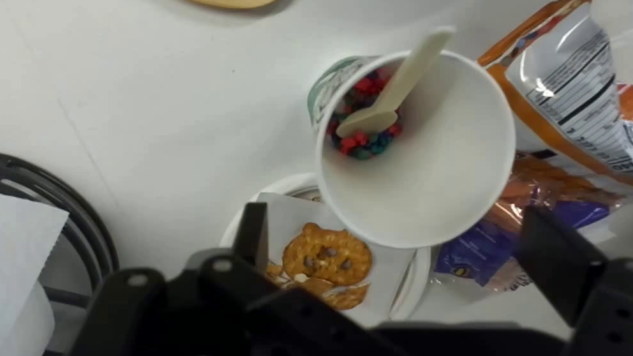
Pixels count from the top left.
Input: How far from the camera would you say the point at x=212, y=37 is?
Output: 274 millimeters
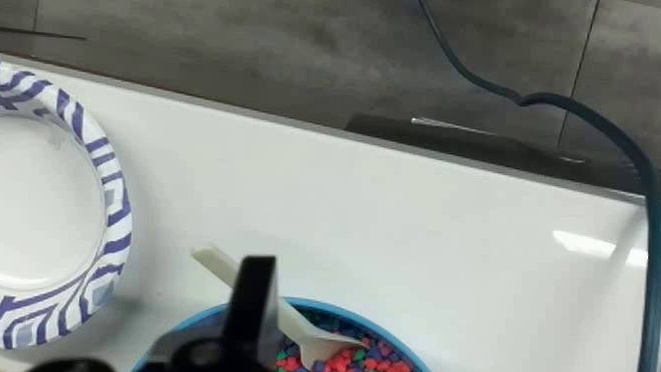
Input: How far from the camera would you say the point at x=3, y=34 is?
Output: 1245 millimeters
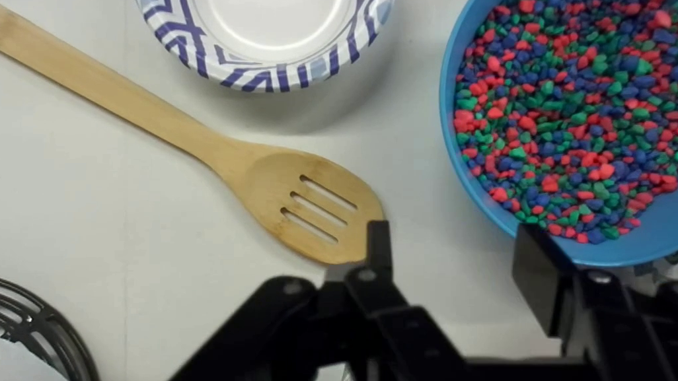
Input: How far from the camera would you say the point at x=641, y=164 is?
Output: 271 millimeters
